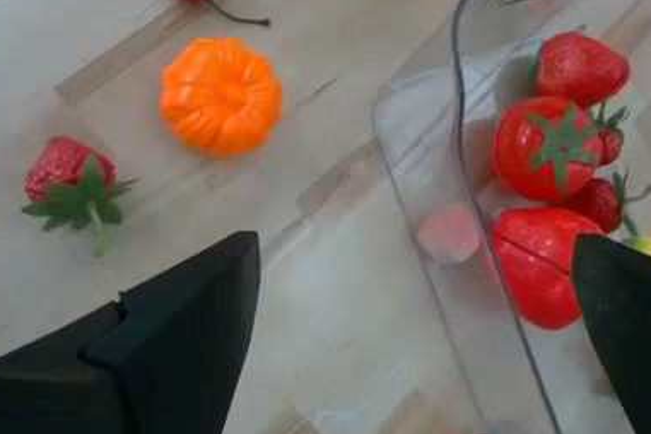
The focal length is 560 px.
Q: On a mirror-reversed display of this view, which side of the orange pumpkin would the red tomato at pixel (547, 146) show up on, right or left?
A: Left.
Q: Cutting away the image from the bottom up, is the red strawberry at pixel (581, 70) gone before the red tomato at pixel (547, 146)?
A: No.
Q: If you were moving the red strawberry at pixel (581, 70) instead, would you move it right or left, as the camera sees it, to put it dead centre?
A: Left.
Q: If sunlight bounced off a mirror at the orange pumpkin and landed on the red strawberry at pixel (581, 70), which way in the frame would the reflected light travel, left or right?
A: Right.
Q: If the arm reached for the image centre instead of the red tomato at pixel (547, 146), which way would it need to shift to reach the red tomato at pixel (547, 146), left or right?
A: Right.
